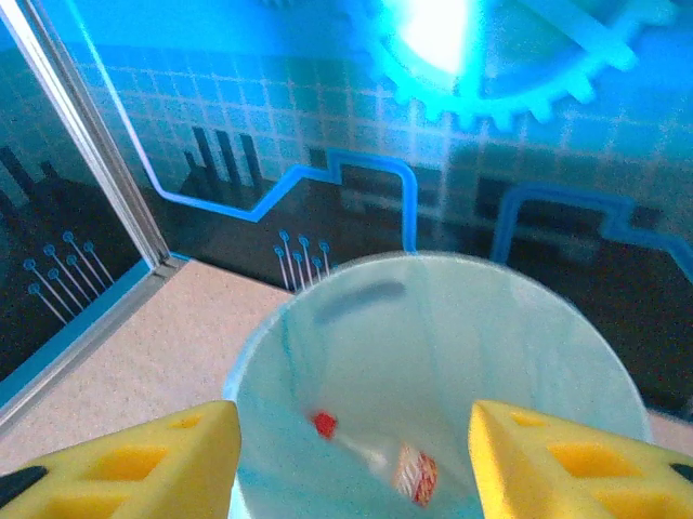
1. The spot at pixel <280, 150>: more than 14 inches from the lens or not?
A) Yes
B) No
A) Yes
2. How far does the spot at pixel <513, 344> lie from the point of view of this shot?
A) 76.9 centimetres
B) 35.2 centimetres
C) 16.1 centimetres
B) 35.2 centimetres
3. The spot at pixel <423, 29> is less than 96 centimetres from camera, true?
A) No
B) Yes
B) Yes
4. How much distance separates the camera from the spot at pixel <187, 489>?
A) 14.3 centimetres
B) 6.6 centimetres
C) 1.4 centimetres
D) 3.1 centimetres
B) 6.6 centimetres
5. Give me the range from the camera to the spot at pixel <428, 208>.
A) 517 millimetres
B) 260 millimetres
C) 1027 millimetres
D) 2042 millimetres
A) 517 millimetres
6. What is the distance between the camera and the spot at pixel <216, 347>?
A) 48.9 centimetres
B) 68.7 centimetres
B) 68.7 centimetres
